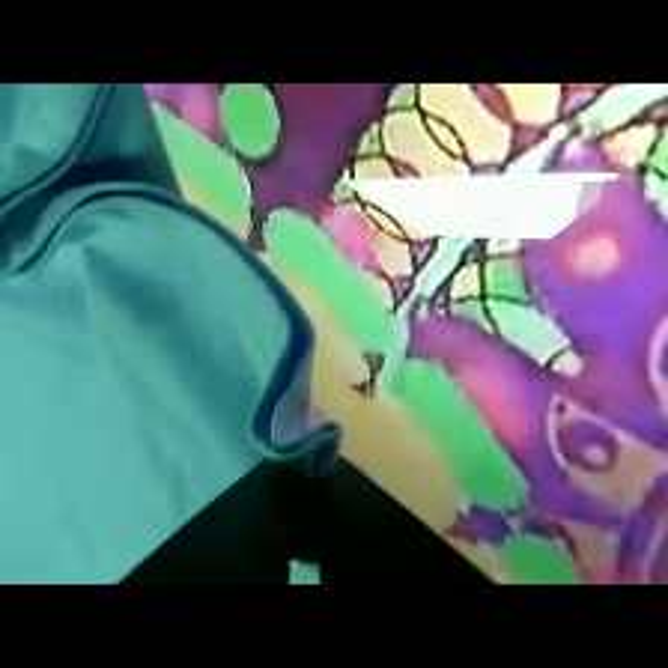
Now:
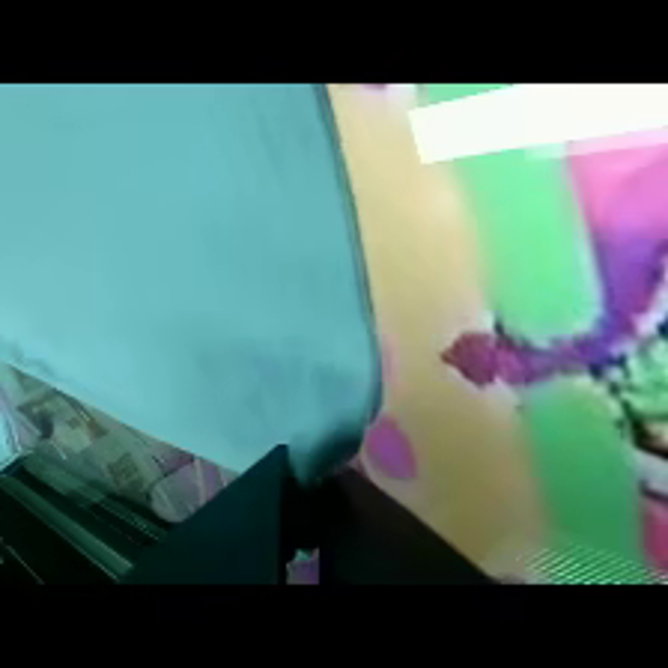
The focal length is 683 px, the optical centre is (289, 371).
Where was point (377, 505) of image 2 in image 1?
on the gripper
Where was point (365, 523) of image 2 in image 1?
on the gripper
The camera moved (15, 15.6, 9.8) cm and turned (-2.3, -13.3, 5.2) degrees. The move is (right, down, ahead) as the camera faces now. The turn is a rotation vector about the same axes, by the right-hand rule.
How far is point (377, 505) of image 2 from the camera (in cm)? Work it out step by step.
Same point in image 1: it moves with the camera, so can't triangulate
Depth by eye ≈ 15.0 cm
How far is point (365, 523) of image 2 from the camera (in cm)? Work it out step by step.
Same point in image 1: it moves with the camera, so can't triangulate
Depth by eye ≈ 14.0 cm
